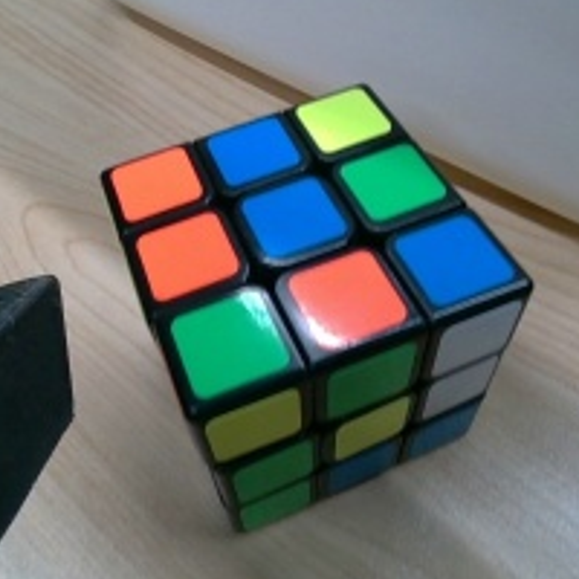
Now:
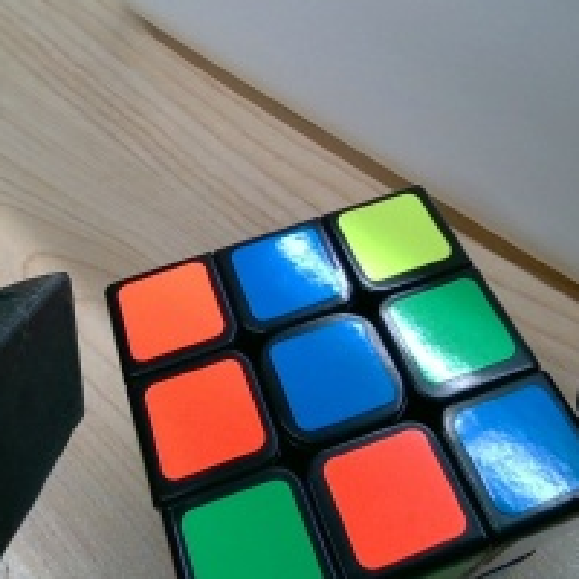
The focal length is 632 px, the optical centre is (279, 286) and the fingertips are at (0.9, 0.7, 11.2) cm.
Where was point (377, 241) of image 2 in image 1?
[330, 124]
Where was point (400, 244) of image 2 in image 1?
[350, 125]
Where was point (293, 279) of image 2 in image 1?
[260, 154]
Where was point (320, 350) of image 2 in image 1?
[284, 201]
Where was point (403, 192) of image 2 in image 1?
[352, 88]
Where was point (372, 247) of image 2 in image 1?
[325, 129]
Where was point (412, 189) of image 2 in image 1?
[359, 86]
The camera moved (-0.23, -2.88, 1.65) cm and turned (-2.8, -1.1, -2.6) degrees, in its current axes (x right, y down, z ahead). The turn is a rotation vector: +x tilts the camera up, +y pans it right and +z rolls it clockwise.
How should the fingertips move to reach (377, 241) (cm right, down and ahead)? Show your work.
In image 1: (330, 124)
Lens distortion: small
Corrected for the turn = (330, 124) rotated by (2.8, 1.1, 2.6) degrees = (351, 93)
Shift in y = 93 − 241 = -148 px
Pixels from centre = 93 − 286 = -193 px
Depth = (focal length × move down − pixels from centre × move ahead) / shift = (632 × (-2.88) − (-193) × 1.65) / (-148) = (-1820.16 − (-318.45)) / (-148) = -1501.71 / (-148) = 10.1 cm
Right of the camera = (x − centre x) × depth / focal length = (377 − 279) × 10.1 / 632 = 1.6 cm
Down from the camera = (y − centre y) × depth / focal length = (241 − 286) × 10.1 / 632 = -0.7 cm
From the fingertips = (right, down, depth) − fingertips = (1.6, -0.7, 10.1) − (0.9, 0.7, 11.2) = (0.7, -1.4, -1.1) cm
Between the fingers? maybe
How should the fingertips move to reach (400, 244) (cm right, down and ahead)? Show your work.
In image 1: (350, 125)
Lens distortion: small
Corrected for the turn = (350, 125) rotated by (2.8, 1.1, 2.6) degrees = (371, 95)
Shift in y = 95 − 244 = -149 px
Pixels from centre = 95 − 286 = -191 px
Depth = (focal length × move down − pixels from centre × move ahead) / shift = (632 × (-2.88) − (-191) × 1.65) / (-149) = (-1820.16 − (-315.15)) / (-149) = -1505.01 / (-149) = 10.1 cm
Right of the camera = (x − centre x) × depth / focal length = (400 − 279) × 10.1 / 632 = 1.9 cm
Down from the camera = (y − centre y) × depth / focal length = (244 − 286) × 10.1 / 632 = -0.7 cm
From the fingertips = (right, down, depth) − fingertips = (1.9, -0.7, 10.1) − (0.9, 0.7, 11.2) = (1.0, -1.4, -1.1) cm
Between the fingers? maybe
